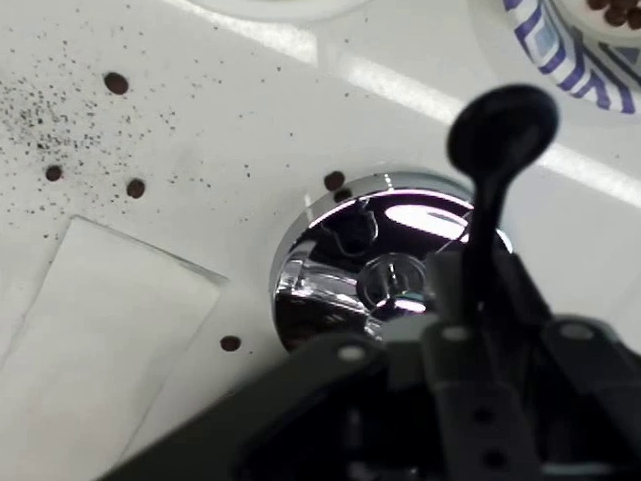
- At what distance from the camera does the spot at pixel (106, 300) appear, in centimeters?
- Its depth is about 37.0 centimeters.
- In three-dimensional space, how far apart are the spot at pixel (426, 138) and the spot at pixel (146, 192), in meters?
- Best guess: 0.134 meters.
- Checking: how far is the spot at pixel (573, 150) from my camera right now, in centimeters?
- Somewhere near 35.8 centimeters.
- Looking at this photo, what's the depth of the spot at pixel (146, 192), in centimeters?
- Looks like 34.6 centimeters.
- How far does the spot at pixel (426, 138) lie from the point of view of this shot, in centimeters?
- 34.7 centimeters, roughly.
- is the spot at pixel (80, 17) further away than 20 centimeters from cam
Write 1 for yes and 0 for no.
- 1
